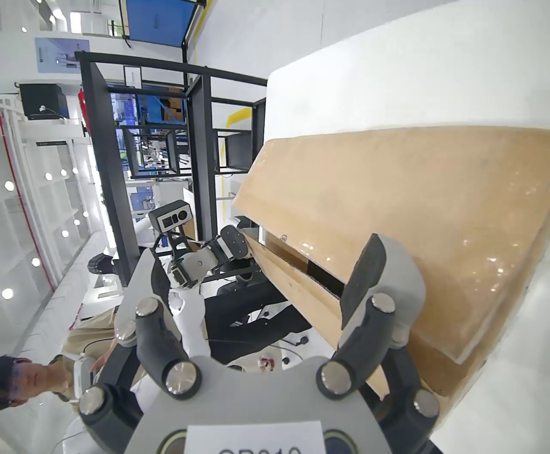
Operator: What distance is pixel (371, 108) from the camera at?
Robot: Approx. 33.3 cm
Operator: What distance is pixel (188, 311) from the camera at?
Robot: Approx. 46.8 cm
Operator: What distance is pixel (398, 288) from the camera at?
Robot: Approx. 7.1 cm
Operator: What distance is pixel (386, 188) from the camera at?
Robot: Approx. 13.9 cm
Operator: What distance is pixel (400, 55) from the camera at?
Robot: Approx. 27.8 cm
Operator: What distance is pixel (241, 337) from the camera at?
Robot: Approx. 93.1 cm
